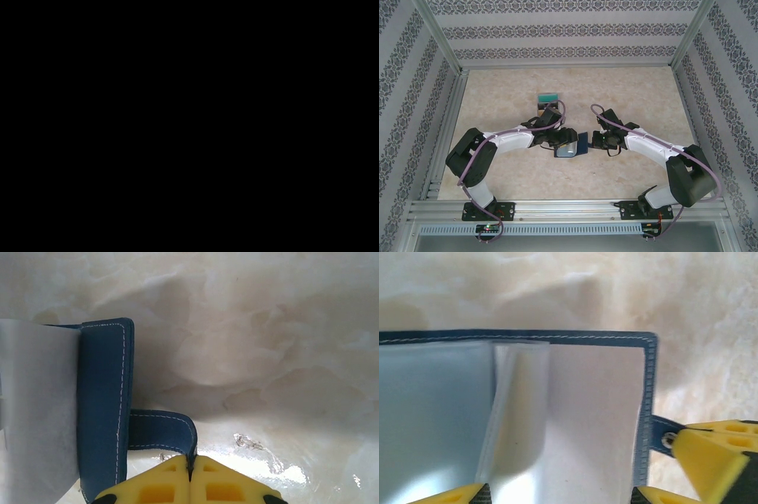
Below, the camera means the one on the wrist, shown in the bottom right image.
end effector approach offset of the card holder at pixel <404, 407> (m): 0.02
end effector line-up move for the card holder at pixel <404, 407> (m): 0.06 to the left, 0.02 up
